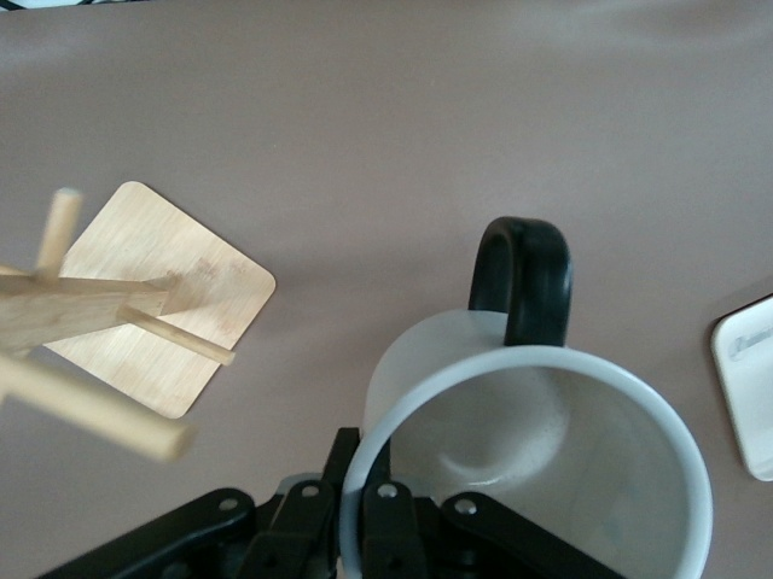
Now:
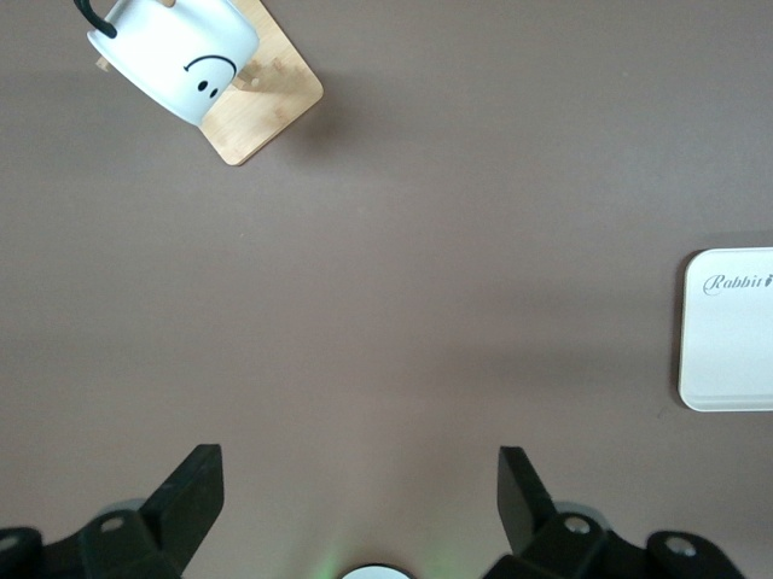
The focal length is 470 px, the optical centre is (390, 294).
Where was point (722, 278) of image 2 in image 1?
[742, 339]
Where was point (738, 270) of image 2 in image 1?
[752, 328]
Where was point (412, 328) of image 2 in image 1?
hidden
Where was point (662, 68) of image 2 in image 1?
[626, 155]
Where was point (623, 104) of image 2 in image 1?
[604, 200]
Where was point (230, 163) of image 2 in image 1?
[173, 417]
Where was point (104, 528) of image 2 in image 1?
on the gripper
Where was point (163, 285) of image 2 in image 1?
out of view
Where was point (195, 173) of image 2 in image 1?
[121, 446]
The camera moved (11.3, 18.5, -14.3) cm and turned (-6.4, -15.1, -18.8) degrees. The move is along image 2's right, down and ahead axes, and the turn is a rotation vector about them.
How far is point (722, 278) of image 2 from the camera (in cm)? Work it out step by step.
In image 1: (742, 339)
Lens distortion: small
With the camera's turn undone = (742, 339) rotated by (6.4, 15.1, 18.8) degrees = (938, 455)
Parallax in x = 938 - 722 = 216 px
Pixels from centre = 938 - 390 = 548 px
Depth = (focal length × move right - pixels from centre × move ahead) / parallax = (470 × 11.3 - 548 × (-14.3)) / 216 = (5311 - (-7836.4)) / 216 = 13147.4 / 216 = 60.9 cm
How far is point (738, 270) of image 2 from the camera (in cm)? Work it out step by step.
In image 1: (752, 328)
Lens distortion: small
With the camera's turn undone = (752, 328) rotated by (6.4, 15.1, 18.8) degrees = (959, 448)
Parallax in x = 959 - 738 = 221 px
Pixels from centre = 959 - 390 = 569 px
Depth = (focal length × move right - pixels from centre × move ahead) / parallax = (470 × 11.3 - 569 × (-14.3)) / 221 = (5311 - (-8136.7)) / 221 = 13447.7 / 221 = 60.8 cm
